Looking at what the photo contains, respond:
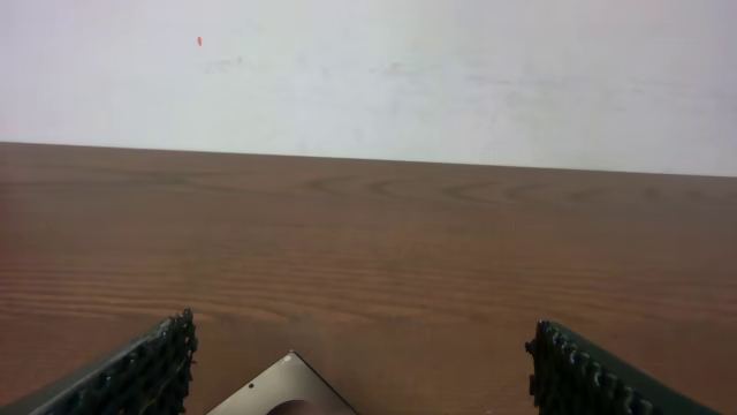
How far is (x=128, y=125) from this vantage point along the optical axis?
55.7 centimetres

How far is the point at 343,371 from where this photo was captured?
0.912 ft

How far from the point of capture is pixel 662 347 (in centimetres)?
32.3

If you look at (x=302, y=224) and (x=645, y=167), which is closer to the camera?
(x=302, y=224)

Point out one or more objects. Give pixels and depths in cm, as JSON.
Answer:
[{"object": "phone", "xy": [282, 390], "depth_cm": 25.0}]

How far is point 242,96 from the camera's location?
1.802 feet

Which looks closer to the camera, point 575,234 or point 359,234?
point 359,234

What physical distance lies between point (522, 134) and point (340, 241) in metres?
0.382

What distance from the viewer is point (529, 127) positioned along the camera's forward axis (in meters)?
0.613

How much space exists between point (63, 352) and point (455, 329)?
0.993 feet

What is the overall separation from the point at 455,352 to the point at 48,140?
649 millimetres

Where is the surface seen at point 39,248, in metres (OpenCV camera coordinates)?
(-0.328, 0.040, 0.366)

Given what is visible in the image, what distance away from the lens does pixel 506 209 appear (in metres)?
0.517

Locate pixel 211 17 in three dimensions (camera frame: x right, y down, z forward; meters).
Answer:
(-0.214, -0.255, 0.497)

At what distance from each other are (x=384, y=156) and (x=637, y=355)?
1.381 ft

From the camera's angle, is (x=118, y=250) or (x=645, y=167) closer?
(x=118, y=250)

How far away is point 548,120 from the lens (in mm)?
610

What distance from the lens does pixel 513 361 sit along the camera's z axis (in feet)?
0.977
